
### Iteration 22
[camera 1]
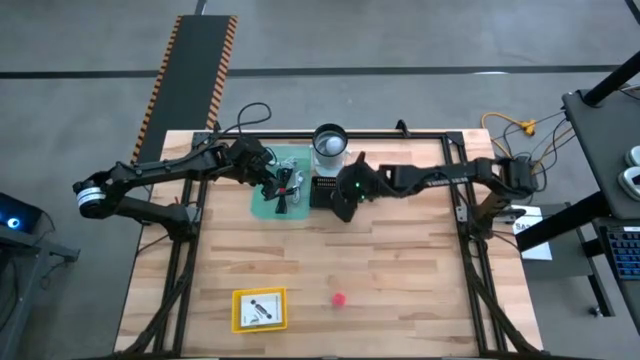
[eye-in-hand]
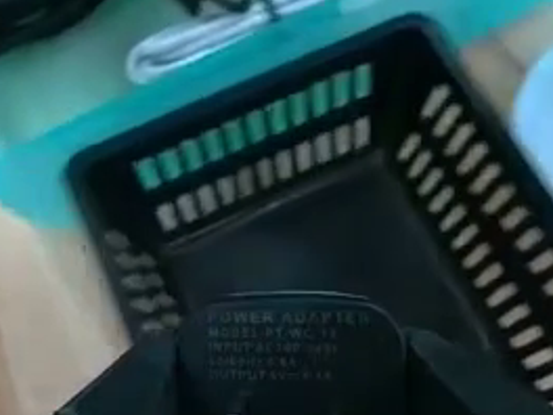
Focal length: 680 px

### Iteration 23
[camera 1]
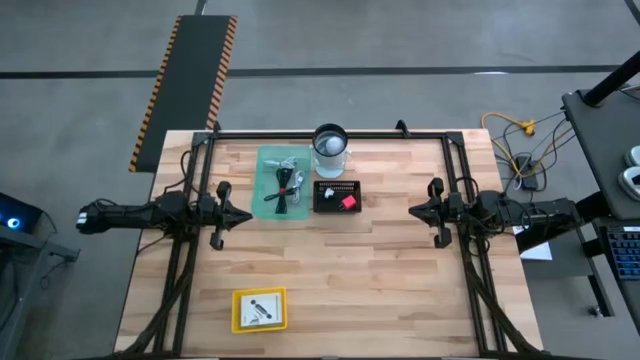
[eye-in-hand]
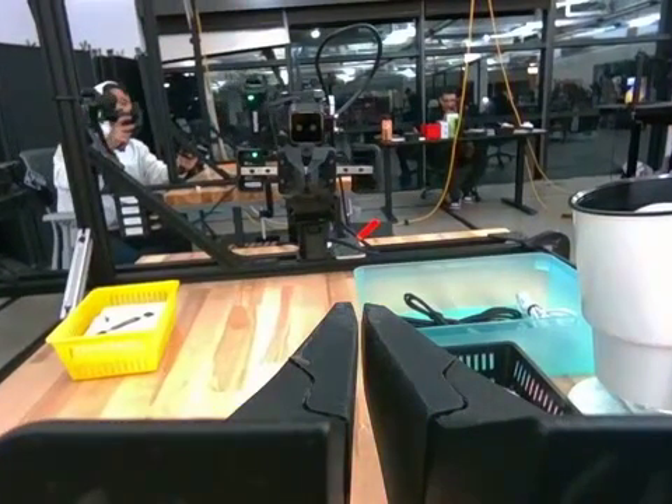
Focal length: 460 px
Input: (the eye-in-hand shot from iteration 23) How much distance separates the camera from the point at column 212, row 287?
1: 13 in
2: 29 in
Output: 2
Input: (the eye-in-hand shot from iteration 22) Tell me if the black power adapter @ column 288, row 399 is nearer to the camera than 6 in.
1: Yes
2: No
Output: 1
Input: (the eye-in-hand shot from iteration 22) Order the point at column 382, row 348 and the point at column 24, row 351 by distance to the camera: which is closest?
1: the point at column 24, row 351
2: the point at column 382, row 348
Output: 2
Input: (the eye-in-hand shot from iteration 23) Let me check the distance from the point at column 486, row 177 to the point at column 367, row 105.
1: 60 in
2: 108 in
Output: 1
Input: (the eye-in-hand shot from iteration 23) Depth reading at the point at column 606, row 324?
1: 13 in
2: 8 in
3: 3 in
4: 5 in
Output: 1
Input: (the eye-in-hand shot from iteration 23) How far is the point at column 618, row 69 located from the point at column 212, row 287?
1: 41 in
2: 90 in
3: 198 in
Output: 3
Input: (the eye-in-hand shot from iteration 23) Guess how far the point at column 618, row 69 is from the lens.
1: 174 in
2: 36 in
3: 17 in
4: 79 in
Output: 1
